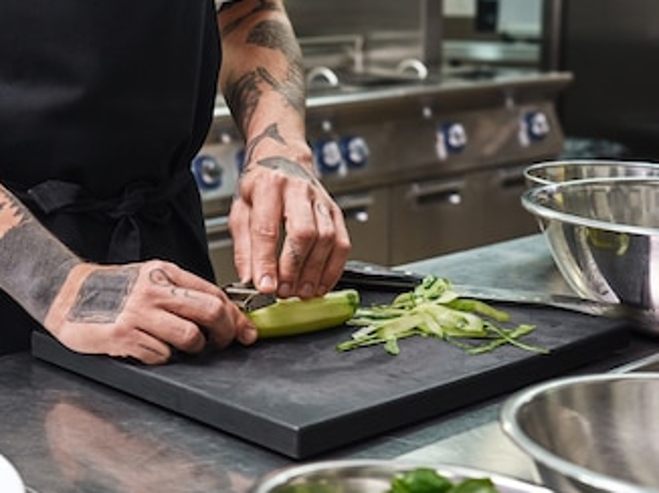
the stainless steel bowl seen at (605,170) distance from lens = 237.0 cm
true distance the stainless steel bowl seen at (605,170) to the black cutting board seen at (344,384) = 69.2 cm
